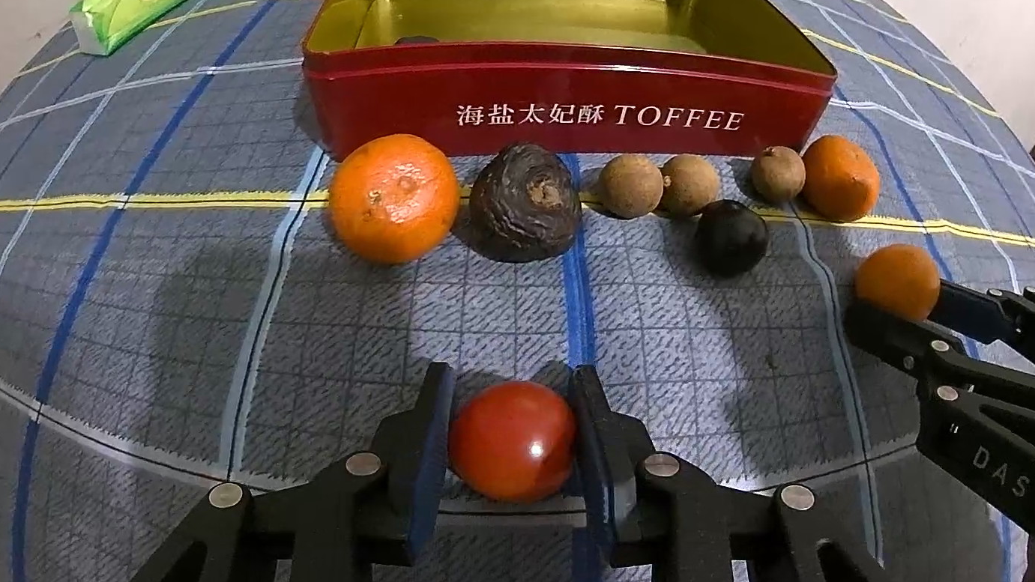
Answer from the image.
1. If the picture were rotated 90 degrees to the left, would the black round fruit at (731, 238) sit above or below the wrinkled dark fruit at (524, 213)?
above
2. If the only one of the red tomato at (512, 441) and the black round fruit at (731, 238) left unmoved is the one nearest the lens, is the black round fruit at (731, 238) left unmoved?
no
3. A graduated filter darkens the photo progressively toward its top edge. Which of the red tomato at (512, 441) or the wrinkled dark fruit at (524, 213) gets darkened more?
the wrinkled dark fruit
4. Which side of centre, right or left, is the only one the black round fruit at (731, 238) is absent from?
left
